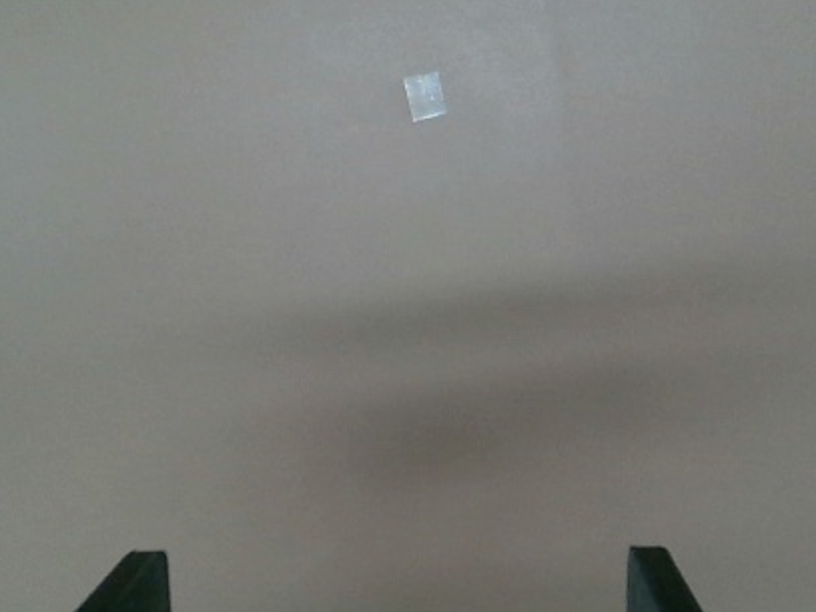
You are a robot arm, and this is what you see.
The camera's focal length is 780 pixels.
What distance along the pointing axis separates the jaws from the small pale tape square at pixel (426, 93)?
Options: 385 millimetres | 617 millimetres

385 millimetres

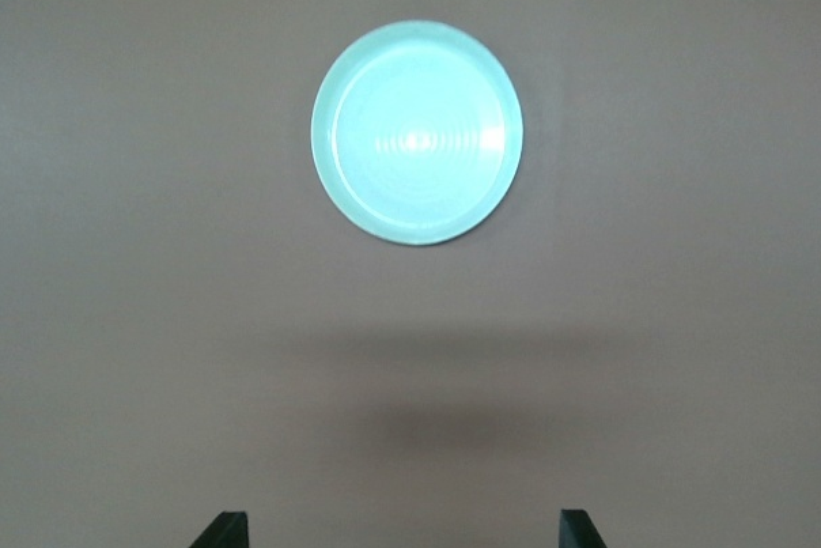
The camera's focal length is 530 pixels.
What distance along the pointing axis separates the jaws from the plate at pixel (416, 129)?
Options: 75 millimetres | 322 millimetres | 155 millimetres | 36 millimetres

322 millimetres

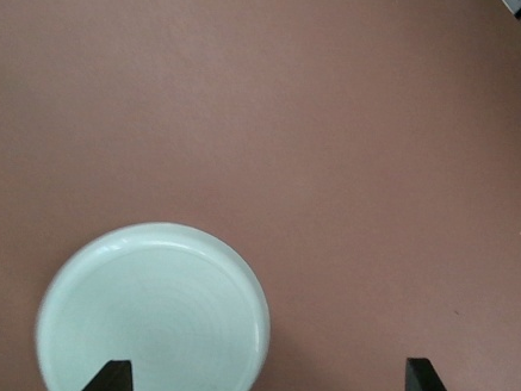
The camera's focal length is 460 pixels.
What distance along the pointing axis separates the jaws from the plate at pixel (160, 296)?
Options: 102 millimetres | 204 millimetres

204 millimetres

